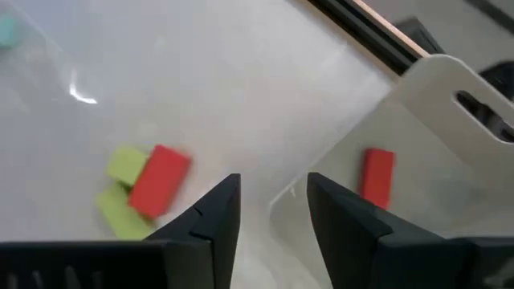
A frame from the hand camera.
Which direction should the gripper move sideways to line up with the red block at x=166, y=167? left
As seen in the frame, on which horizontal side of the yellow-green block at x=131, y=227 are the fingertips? right
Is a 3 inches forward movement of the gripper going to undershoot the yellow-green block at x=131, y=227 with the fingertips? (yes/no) Yes
